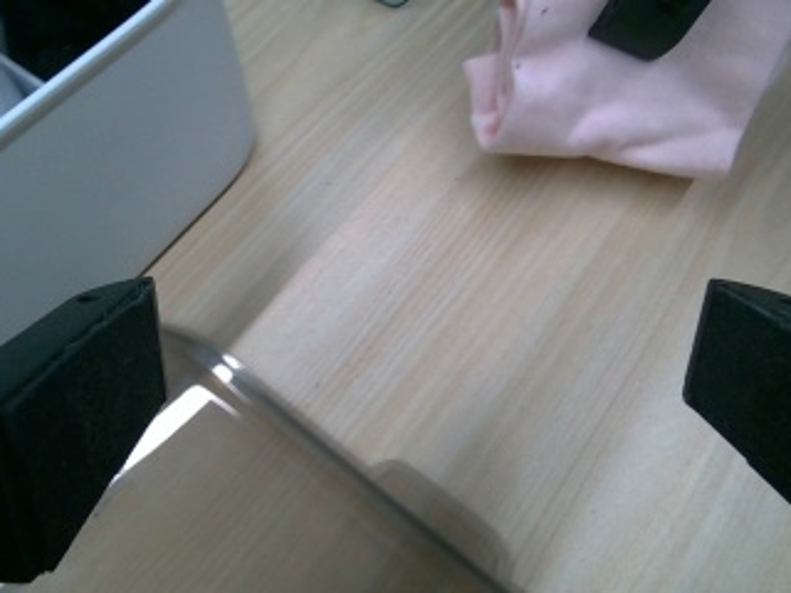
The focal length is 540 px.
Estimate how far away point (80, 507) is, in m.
0.067
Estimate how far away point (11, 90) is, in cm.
13.9
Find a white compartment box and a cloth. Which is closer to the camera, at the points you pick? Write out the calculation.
White compartment box: pixel (75, 174), depth ≈ 13.3 cm
Cloth: pixel (616, 92), depth ≈ 16.7 cm
Depths: 13.3 < 16.7
Answer: white compartment box
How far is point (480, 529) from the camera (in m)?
0.147
